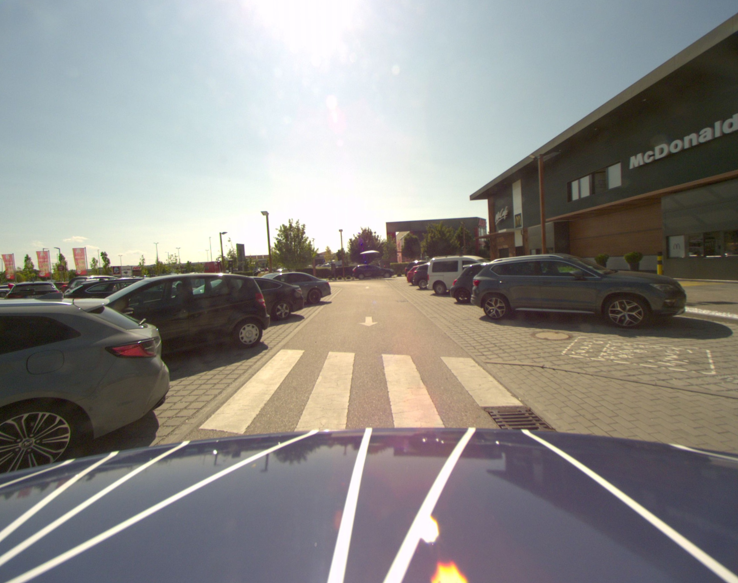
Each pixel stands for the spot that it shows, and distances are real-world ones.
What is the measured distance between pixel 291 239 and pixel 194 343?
17.9 metres

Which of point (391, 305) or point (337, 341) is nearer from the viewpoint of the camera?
point (337, 341)

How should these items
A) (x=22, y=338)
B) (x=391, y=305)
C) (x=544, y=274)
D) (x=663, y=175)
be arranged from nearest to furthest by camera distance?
(x=22, y=338)
(x=544, y=274)
(x=391, y=305)
(x=663, y=175)

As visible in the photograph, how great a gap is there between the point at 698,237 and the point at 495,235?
19193 mm

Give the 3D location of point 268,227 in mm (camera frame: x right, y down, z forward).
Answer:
(-7640, -4887, 22827)

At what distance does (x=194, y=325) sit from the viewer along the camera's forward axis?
5482 millimetres

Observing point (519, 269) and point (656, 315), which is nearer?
point (656, 315)

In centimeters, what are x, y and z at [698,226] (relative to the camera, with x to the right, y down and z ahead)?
(1361, -269, 1244)

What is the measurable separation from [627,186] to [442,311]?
1484 centimetres

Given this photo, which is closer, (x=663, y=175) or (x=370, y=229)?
(x=663, y=175)

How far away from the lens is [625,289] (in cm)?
605

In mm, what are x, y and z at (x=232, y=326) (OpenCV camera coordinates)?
(-2666, 679, 5976)

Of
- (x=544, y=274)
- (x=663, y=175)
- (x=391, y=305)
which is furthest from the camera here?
(x=663, y=175)

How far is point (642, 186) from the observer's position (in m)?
15.9

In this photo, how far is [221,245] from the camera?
3458cm

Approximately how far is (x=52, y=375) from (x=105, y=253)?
2695 inches

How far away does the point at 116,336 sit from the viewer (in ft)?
10.4

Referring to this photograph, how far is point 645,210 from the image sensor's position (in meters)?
15.9

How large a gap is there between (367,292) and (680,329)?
14383mm

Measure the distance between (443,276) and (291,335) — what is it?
872 cm

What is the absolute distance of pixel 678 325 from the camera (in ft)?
22.0

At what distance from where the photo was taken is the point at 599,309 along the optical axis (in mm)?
6356

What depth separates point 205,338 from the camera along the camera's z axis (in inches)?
223
